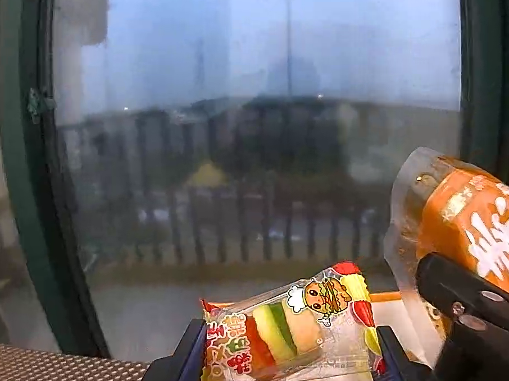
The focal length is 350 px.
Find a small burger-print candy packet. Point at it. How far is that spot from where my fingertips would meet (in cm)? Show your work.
Where the fingertips would meet: at (290, 330), depth ≈ 13.1 cm
Small burger-print candy packet: at (303, 329), depth ≈ 11.3 cm
Forward = object depth - fingertip depth = 11.3 - 13.1 = -1.8 cm
Right of the fingertips ≈ 0.5 cm
Down from the fingertips ≈ -0.5 cm
Distance = √(forward² + right² + down²) = √((-1.8)² + 0.5² + (-0.5)²) = 1.9 cm
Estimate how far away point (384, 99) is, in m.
0.502
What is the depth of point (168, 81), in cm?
47.1
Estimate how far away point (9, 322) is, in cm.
62.1
